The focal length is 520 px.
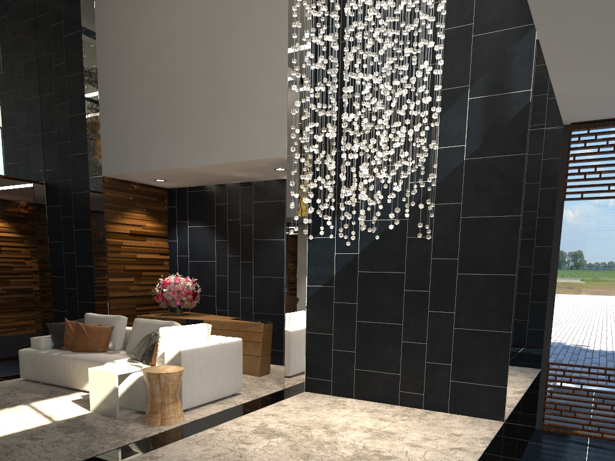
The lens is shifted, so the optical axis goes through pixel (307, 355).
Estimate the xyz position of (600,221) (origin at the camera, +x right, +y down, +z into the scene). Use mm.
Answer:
(2604, -1182, 4597)

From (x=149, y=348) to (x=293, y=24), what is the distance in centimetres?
344

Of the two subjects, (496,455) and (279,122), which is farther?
(279,122)

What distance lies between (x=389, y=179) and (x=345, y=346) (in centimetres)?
192

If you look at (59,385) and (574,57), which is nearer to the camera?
(574,57)

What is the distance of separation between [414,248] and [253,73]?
2924 mm

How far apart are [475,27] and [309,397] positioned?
13.5 feet

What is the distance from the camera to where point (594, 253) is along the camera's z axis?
465 centimetres

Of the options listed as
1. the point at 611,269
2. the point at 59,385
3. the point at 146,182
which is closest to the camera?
the point at 611,269

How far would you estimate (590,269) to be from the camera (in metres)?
4.69

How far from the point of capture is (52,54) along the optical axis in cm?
782

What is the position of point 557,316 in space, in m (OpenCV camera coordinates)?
(2.35, -0.36, 4.87)

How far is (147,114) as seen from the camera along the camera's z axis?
7050 millimetres

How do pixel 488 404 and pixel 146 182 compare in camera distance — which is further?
pixel 146 182

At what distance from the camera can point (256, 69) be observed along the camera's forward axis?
241 inches

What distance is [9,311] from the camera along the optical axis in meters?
10.9

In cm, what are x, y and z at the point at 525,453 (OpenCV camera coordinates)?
(184, 83, 436)

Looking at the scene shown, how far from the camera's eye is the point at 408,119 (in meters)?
4.47

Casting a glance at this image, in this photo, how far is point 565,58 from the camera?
10.4ft

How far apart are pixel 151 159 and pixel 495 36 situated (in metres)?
4.54

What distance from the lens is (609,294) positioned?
4640 millimetres

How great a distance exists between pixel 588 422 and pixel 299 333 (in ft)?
10.6

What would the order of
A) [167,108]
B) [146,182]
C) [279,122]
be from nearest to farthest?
[279,122]
[167,108]
[146,182]
